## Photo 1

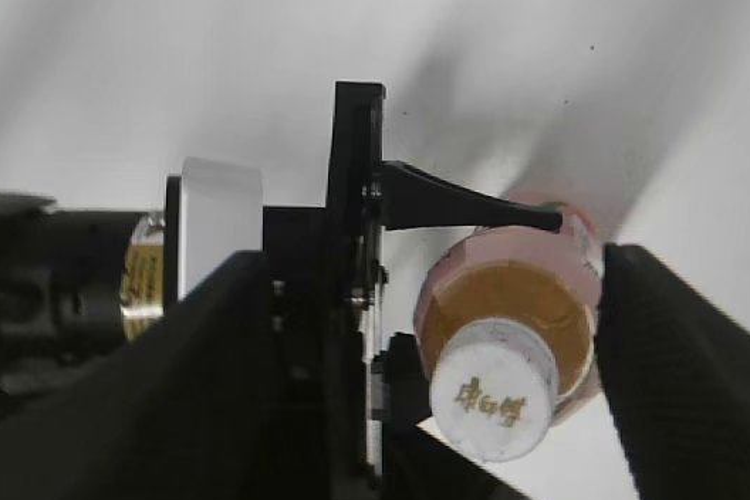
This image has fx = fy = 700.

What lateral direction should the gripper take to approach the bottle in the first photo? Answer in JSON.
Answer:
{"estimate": "right"}
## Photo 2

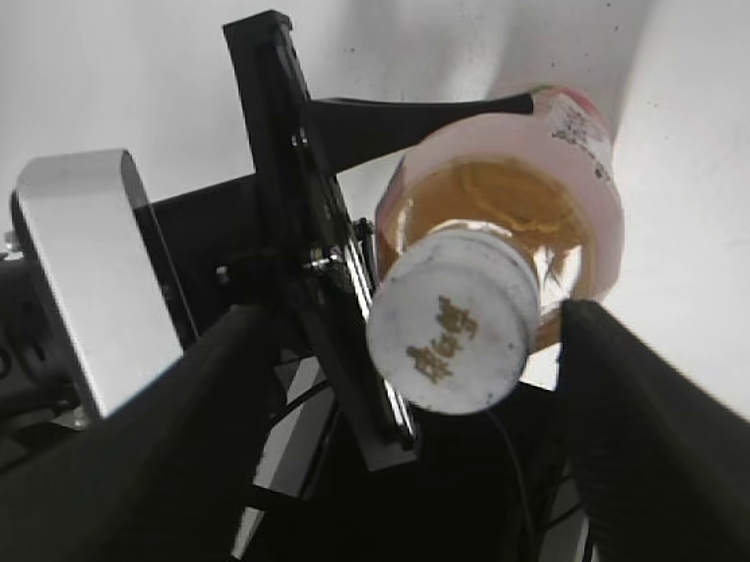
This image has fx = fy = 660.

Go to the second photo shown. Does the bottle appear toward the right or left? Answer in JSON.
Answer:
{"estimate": "right"}
